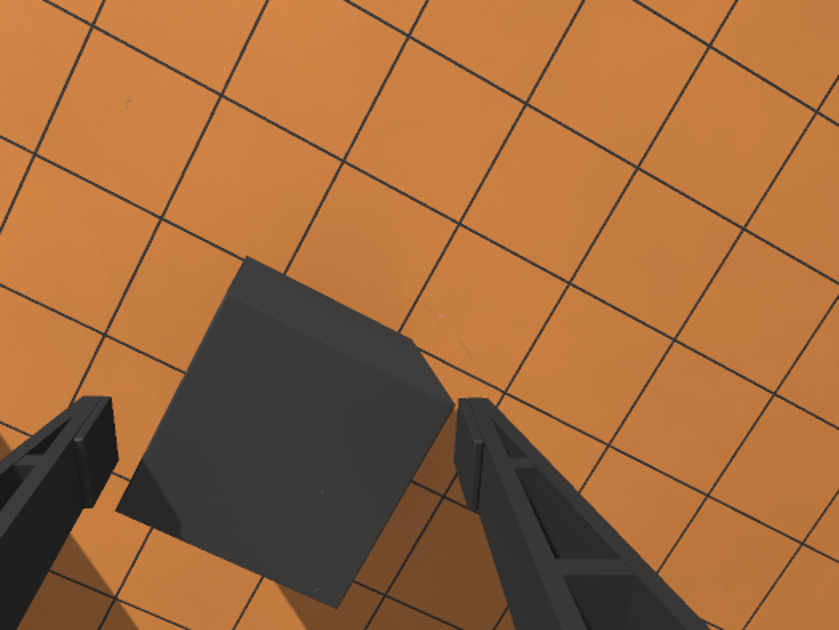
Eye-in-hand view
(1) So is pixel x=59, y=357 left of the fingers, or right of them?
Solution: That's left.
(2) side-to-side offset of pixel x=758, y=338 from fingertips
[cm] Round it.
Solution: Approximately 13 cm to the right.
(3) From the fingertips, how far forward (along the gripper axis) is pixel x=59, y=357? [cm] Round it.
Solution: 5 cm forward.
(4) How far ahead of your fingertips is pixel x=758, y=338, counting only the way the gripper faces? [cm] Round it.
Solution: About 6 cm, forward only.
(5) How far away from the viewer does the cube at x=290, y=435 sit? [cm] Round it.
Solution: It's 13 cm away.
